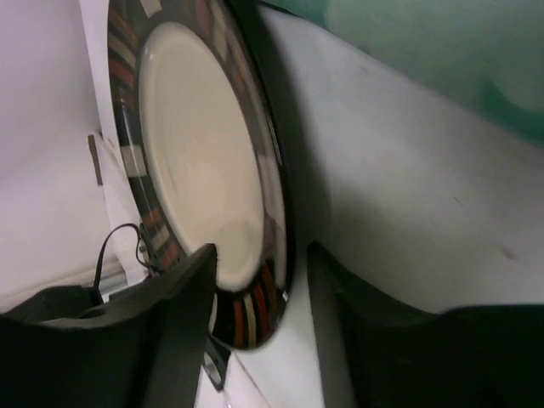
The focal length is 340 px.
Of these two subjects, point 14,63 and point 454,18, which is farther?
point 14,63

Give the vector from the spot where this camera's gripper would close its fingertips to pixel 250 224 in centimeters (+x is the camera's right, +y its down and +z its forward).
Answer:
(-0.7, -1.0, 2.5)

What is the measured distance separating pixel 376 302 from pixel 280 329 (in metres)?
0.128

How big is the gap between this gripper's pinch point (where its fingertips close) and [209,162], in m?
0.071

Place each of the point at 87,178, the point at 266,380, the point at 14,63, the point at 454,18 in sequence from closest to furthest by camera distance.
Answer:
the point at 454,18 → the point at 266,380 → the point at 14,63 → the point at 87,178

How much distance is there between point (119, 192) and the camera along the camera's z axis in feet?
1.521

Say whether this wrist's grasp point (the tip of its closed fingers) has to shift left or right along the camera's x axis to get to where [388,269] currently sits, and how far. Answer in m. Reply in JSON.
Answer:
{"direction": "right", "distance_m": 0.045}

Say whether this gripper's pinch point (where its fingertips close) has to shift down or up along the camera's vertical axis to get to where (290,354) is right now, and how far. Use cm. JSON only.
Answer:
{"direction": "down", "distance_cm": 6.8}

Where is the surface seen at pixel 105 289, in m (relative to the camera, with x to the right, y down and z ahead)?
(-0.324, 0.160, 0.643)

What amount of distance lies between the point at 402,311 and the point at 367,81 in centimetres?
6.8

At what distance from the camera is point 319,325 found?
12.6 centimetres

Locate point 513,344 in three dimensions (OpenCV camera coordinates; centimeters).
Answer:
(2.2, 1.3, 3.1)

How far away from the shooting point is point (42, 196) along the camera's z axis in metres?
0.513

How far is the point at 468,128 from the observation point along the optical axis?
8.3cm

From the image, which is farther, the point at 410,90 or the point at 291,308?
the point at 291,308

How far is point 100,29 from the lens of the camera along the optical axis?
33.5cm

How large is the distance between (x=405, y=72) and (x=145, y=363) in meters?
0.097

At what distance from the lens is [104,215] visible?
0.603 metres

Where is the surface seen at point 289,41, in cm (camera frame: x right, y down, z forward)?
(0.6, -6.2, 12.5)

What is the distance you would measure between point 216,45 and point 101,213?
1.769 feet

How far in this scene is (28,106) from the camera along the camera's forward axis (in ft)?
1.408

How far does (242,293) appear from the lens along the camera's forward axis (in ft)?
0.621

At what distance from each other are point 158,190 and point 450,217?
0.228m

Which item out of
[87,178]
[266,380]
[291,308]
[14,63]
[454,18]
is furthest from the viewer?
[87,178]

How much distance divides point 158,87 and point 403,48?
177 millimetres

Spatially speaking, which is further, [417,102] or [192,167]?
[192,167]

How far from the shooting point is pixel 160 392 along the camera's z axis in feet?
0.263
